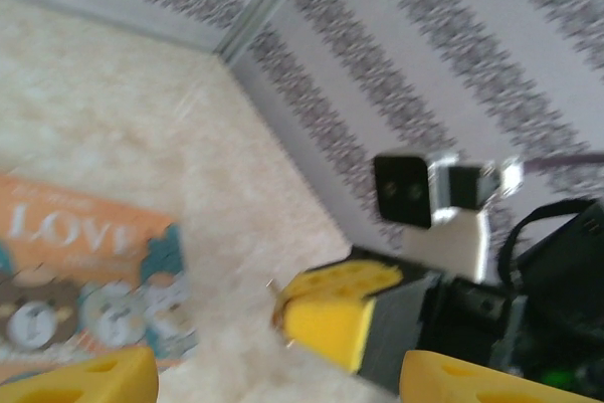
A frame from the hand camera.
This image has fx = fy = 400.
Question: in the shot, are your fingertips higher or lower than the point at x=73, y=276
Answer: lower

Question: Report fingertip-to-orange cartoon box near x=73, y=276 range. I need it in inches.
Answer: about 8.3in

